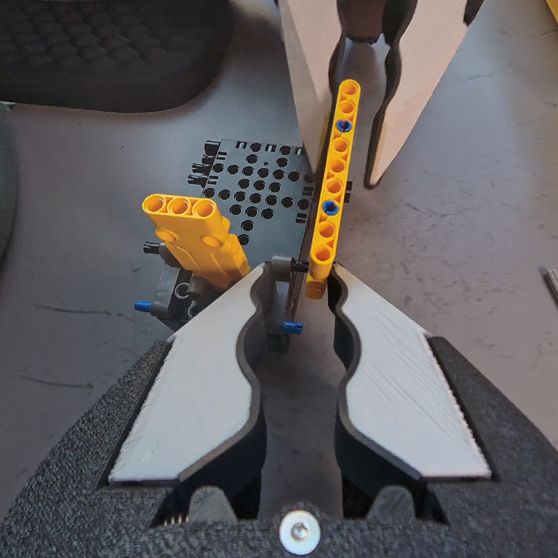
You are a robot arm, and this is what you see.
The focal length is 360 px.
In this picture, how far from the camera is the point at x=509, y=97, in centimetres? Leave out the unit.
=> 22.2
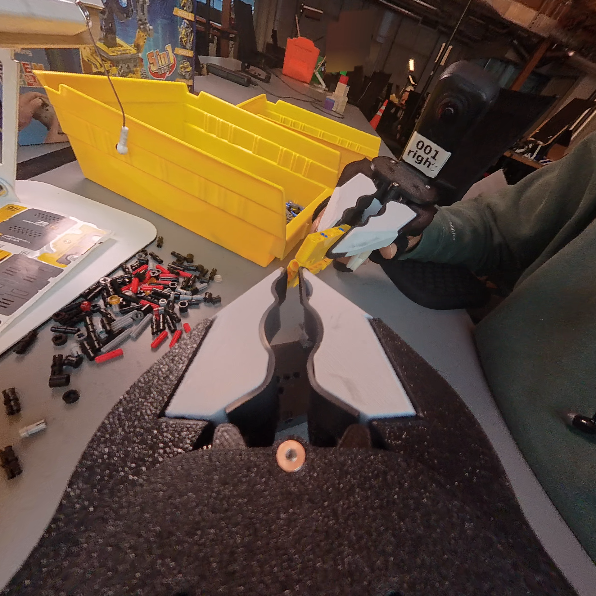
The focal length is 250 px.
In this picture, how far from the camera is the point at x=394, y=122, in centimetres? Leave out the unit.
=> 464.2
